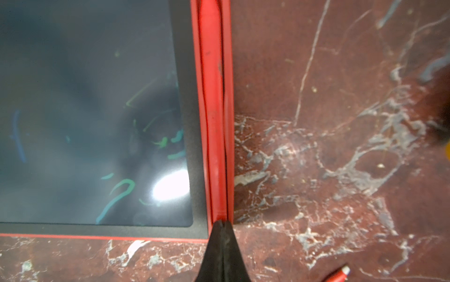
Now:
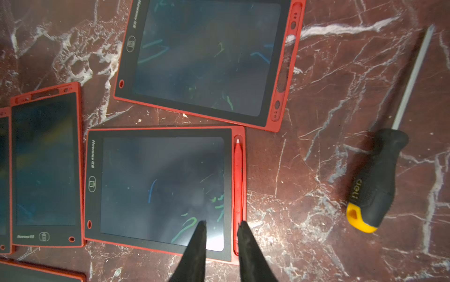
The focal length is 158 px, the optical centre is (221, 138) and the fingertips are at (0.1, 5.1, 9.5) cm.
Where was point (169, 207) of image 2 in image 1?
[74, 168]
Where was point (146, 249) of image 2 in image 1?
[59, 236]
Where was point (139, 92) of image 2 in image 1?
out of view
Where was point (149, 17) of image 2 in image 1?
out of view
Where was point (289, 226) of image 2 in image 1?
[315, 175]
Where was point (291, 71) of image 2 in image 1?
out of view
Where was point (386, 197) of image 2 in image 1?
out of view
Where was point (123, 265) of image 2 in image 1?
[30, 257]
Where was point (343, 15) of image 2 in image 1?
out of view
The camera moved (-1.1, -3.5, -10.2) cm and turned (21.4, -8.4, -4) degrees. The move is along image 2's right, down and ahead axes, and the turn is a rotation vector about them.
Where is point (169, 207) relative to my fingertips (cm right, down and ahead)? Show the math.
Same point in image 1: (74, 168)
Lens distortion: small
With the camera's turn undone = (74, 168) rotated by (-21.4, 8.4, 4) degrees = (93, 218)
Shift in x = 93 − 169 = -76 px
Pixels from centre = 93 − 221 = -128 px
Depth = (focal length × move right − pixels from centre × move ahead) / shift = (158 × (-1.1) − (-128) × (-10.2)) / (-76) = (-173.8 − 1305.6) / (-76) = -1479.4 / (-76) = 19.5 cm
Right of the camera ≈ -6.3 cm
Down from the camera ≈ 7.9 cm
Offset = (right, down, depth) − fingertips = (-6.3, 7.9, 19.5) − (0.1, 5.1, 9.5) = (-6.4, 2.8, 10.0) cm
Is that point where the fingertips would close? no
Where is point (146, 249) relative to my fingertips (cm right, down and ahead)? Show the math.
Same point in image 1: (59, 236)
Lens distortion: small
With the camera's turn undone = (59, 236) rotated by (-21.4, 8.4, 4) degrees = (48, 304)
Shift in x = 48 − 146 = -98 px
Pixels from centre = 48 − 221 = -173 px
Depth = (focal length × move right − pixels from centre × move ahead) / shift = (158 × (-1.1) − (-173) × (-10.2)) / (-98) = (-173.8 − 1764.6) / (-98) = -1938.4 / (-98) = 19.8 cm
Right of the camera ≈ -9.3 cm
Down from the camera ≈ 12.9 cm
Offset = (right, down, depth) − fingertips = (-9.3, 12.9, 19.8) − (0.1, 5.1, 9.5) = (-9.4, 7.8, 10.3) cm
Is that point where the fingertips would close? no
